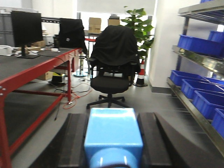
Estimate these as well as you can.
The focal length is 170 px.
In three-dimensional space, how far apart are the spot at (194, 56) and the dark jacket seen at (114, 45)?
Answer:
About 0.97m
In three-dimensional space, how far apart are the potted plant seen at (138, 24) and the office chair seen at (110, 81)?
Answer:
About 1.49m
In three-dimensional space, how far apart are the blue block seen at (112, 131) and the spot at (73, 98)?
Answer:
About 2.64m
In three-dimensional space, how far apart are the spot at (111, 44) and the spot at (147, 106)?
Answer:
About 1.01m
In three-dimensional space, how far apart are the spot at (160, 42) and the spot at (171, 59)?
Answer:
About 0.32m
Estimate the camera's range to the potted plant seen at (138, 24).
Answer:
About 3.12m
is the blue block seen at (112, 131) nearer to camera compared to the dark jacket seen at (114, 45)
Answer:
Yes
